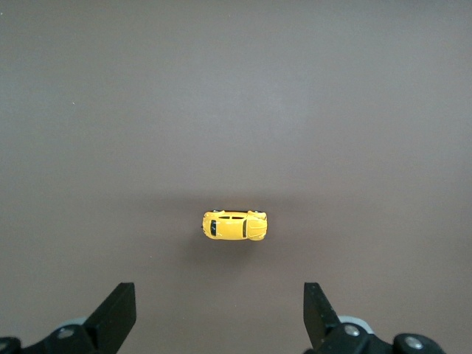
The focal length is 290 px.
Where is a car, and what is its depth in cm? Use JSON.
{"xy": [234, 226], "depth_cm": 44.6}
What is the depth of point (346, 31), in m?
0.447
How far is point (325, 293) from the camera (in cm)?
50.0
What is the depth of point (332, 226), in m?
0.486
